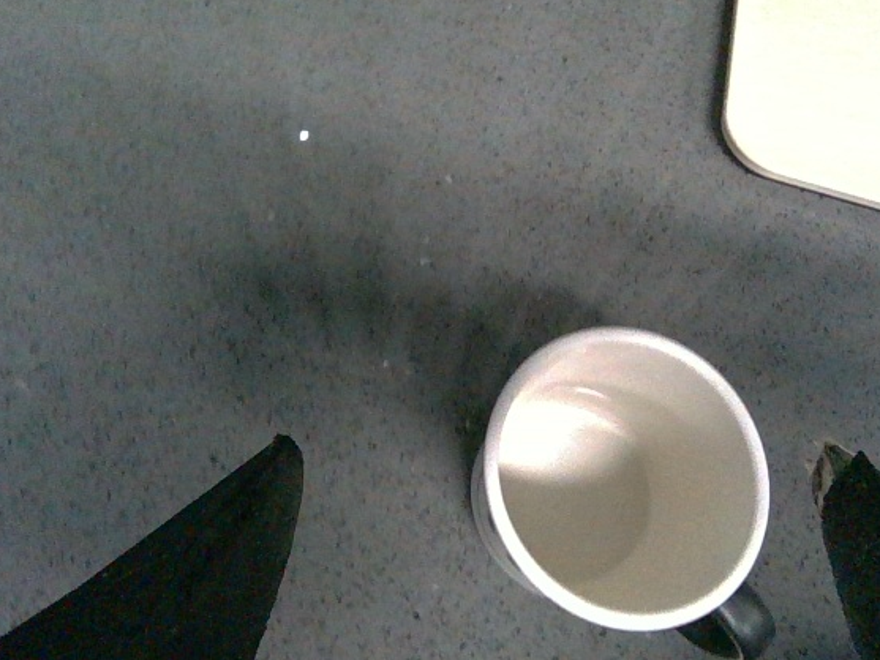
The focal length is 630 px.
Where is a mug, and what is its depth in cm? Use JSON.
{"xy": [620, 483], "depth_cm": 27.3}
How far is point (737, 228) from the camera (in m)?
0.336
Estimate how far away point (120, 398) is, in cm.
26.2
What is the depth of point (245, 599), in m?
0.083
